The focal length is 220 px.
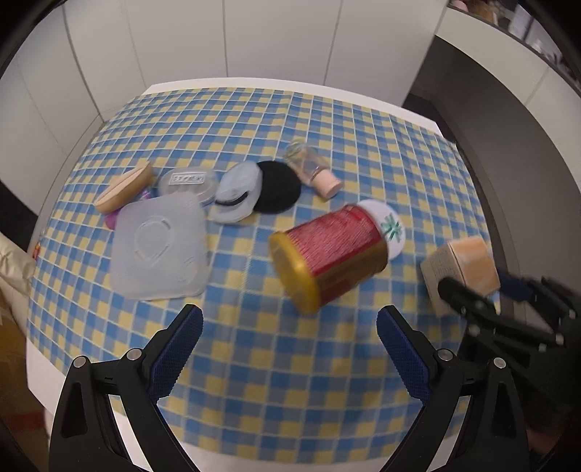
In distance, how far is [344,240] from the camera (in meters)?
0.12

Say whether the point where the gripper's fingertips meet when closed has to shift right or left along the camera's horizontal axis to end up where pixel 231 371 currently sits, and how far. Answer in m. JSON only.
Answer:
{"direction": "left", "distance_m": 0.041}

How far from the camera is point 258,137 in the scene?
8.94 inches

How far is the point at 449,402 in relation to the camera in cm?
4.0

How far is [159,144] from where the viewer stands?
0.706 ft

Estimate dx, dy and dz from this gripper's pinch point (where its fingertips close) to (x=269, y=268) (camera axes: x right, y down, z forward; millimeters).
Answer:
(-15, -18, 41)

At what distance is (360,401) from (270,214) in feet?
0.57

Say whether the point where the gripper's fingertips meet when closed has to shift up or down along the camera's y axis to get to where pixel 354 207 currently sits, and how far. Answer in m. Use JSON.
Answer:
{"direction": "up", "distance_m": 0.060}

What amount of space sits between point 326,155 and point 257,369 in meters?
0.21

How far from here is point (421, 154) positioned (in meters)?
0.25

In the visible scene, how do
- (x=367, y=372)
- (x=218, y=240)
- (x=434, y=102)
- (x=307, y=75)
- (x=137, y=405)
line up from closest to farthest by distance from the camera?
(x=137, y=405), (x=367, y=372), (x=218, y=240), (x=307, y=75), (x=434, y=102)

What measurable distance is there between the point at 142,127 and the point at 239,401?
1.115 ft

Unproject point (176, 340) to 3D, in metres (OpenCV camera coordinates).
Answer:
(-0.047, 0.040, 0.079)

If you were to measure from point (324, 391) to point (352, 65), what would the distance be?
115.7cm

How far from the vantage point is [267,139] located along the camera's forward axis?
22.6 cm

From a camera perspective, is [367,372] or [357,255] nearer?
[357,255]

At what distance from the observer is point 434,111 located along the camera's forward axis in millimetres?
1192

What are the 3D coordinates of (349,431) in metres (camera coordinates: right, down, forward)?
(0.047, 0.145, 0.124)

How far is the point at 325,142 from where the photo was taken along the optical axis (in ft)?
0.76

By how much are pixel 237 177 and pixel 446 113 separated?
1.81 meters

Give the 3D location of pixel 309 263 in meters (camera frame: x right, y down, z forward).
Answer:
(0.011, 0.009, 0.116)

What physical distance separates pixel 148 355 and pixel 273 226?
140 millimetres

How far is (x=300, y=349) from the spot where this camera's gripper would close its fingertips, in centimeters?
4.6

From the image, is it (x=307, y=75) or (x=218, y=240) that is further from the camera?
(x=307, y=75)

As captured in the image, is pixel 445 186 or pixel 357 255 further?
pixel 445 186

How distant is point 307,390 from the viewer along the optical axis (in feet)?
0.45

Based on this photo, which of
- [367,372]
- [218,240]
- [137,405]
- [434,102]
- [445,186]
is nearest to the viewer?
[137,405]
